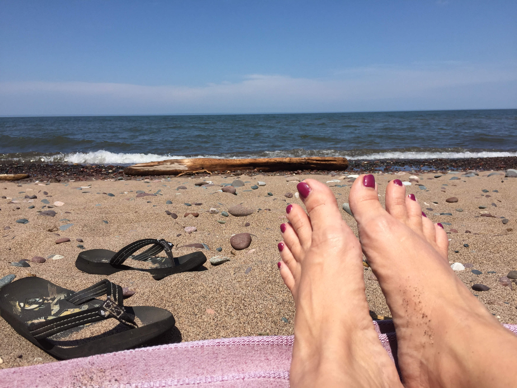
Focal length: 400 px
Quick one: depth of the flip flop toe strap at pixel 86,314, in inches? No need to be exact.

20 in

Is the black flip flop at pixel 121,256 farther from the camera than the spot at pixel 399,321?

yes

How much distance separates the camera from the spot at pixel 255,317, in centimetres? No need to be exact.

57 cm

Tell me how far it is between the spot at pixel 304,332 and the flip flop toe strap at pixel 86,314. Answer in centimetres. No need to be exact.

27 cm

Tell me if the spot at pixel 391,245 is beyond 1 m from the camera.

no

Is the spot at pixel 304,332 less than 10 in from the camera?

no

